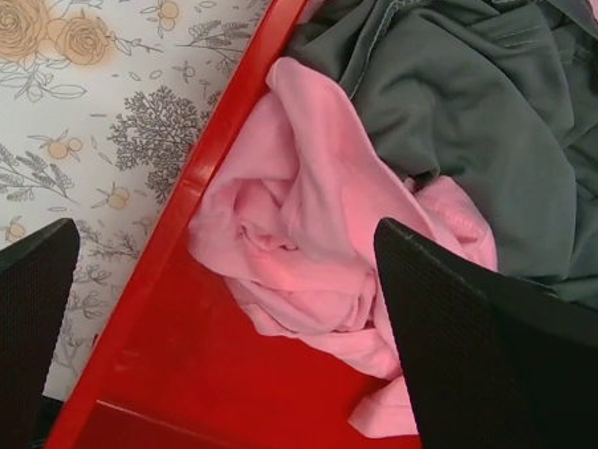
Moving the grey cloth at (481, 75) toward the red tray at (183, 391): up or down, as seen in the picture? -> down
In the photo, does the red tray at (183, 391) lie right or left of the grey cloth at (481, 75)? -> left
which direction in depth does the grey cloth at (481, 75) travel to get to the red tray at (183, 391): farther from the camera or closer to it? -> farther
